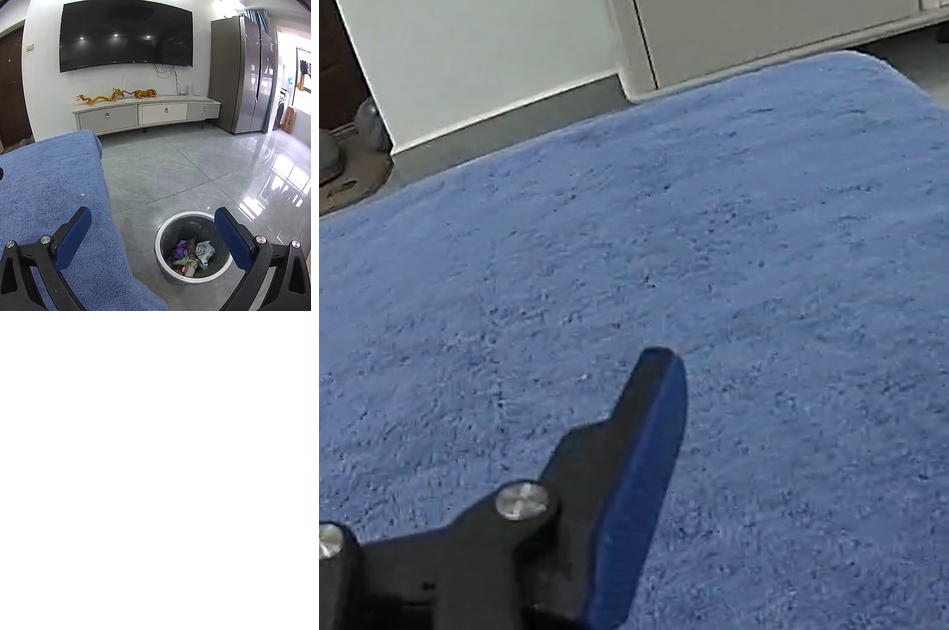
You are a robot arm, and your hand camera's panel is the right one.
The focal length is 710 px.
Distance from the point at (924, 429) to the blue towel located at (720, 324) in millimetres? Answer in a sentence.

The distance of the blue towel located at (720, 324) from the point at (924, 429) is about 104 mm.

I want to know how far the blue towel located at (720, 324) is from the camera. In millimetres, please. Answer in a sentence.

The photo places the blue towel located at (720, 324) at a depth of 306 mm.

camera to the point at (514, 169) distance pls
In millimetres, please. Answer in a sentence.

Judging by eye, the point at (514, 169) is 478 mm from the camera.

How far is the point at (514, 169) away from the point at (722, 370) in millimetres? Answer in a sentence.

distance from the point at (514, 169) to the point at (722, 370) is roughly 254 mm

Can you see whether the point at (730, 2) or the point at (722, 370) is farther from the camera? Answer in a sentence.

Between the point at (730, 2) and the point at (722, 370), the one lying at greater depth is the point at (730, 2).

